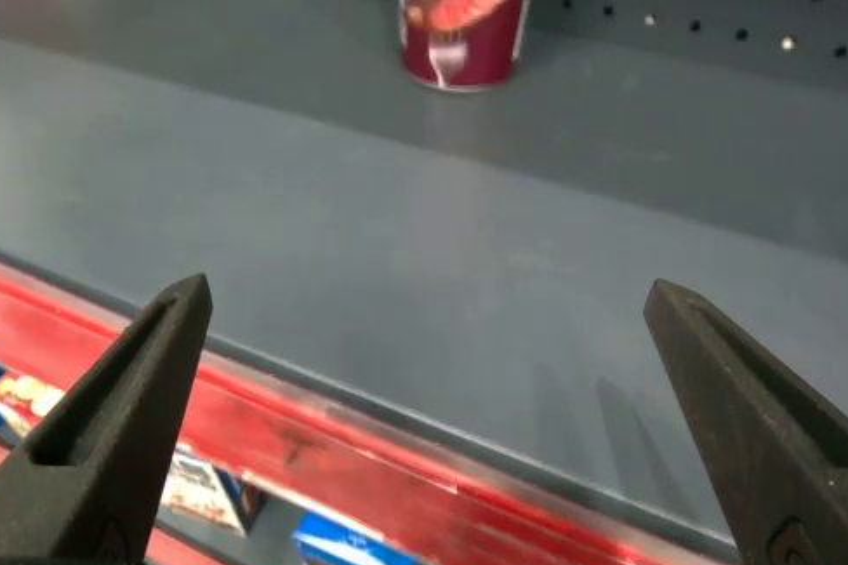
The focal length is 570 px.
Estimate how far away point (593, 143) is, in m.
0.25
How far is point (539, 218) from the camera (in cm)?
22.1
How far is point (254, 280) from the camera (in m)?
0.20
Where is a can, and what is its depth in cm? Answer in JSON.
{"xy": [461, 33], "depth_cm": 26.8}
